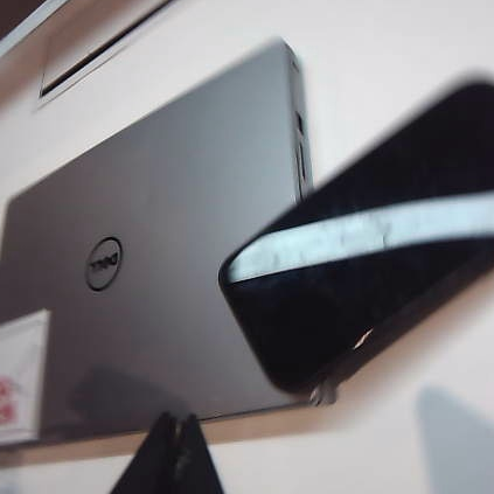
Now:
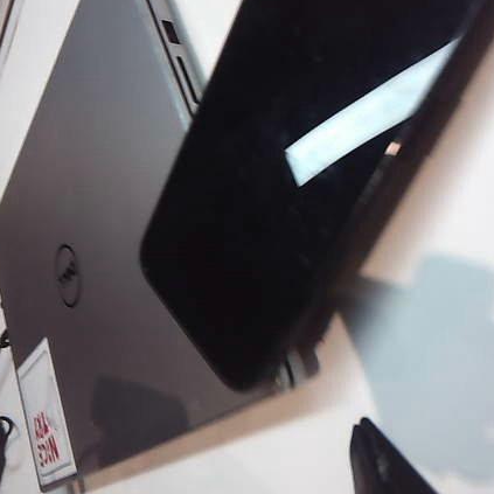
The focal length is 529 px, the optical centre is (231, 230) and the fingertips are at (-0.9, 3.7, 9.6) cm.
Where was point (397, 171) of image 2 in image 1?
[464, 275]
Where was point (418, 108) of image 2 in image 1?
out of view
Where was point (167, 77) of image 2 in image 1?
[291, 154]
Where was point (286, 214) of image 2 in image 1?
[372, 277]
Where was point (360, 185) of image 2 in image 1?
[438, 276]
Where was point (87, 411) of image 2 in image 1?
[71, 387]
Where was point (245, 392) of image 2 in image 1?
[287, 394]
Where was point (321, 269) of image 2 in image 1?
[387, 321]
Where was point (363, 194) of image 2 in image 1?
[440, 280]
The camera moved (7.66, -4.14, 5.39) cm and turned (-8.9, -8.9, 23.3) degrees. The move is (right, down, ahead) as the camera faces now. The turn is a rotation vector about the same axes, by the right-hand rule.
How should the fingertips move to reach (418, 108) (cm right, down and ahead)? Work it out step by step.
Same point in image 1: out of view, so can't triangulate
Estimated depth ≈ 13.9 cm
Right of the camera = (x − centre x) × depth / focal length = (418 − 231) × 13.9 / 529 = 4.9 cm
Down from the camera = (y − centre y) × depth / focal length = (108 − 230) × 13.9 / 529 = -3.2 cm
Offset = (right, down, depth) − fingertips = (4.9, -3.2, 13.9) − (-0.9, 3.7, 9.6) = (5.8, -6.9, 4.3) cm
Would the fingertips close on that exact spot? no
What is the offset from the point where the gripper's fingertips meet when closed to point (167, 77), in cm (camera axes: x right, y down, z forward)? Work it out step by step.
Same point in image 1: (291, 154)
Lens distortion: small
Corrected for the turn = (291, 154) rotated by (8.9, 8.9, -23.3) degrees = (323, 30)
Shift in x = 323 − 167 = 156 px
Pixels from centre = 323 − 231 = 92 px
Depth = (focal length × move right − pixels from centre × move ahead) / shift = (529 × 7.66 − 92 × 5.39) / 156 = (4052.14 − 495.88) / 156 = 3556.26 / 156 = 22.8 cm
Right of the camera = (x − centre x) × depth / focal length = (167 − 231) × 22.8 / 529 = -2.8 cm
Down from the camera = (y − centre y) × depth / focal length = (77 − 230) × 22.8 / 529 = -6.6 cm
Offset = (right, down, depth) − fingertips = (-2.8, -6.6, 22.8) − (-0.9, 3.7, 9.6) = (-1.9, -10.3, 13.2) cm
Would the fingertips close on that exact spot? no
